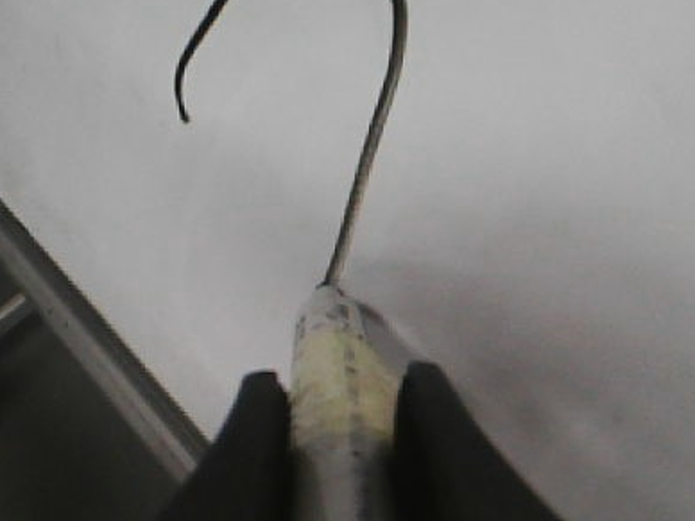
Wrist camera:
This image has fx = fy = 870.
**Can you tell if the spot at pixel [457, 425] is more than 0.05 m away from the camera? Answer yes or no.**
yes

**Distance between the spot at pixel [386, 498] and the spot at pixel [665, 136] please**
0.079 m

**what is distance of the spot at pixel [611, 201] to the camera**
0.150 m

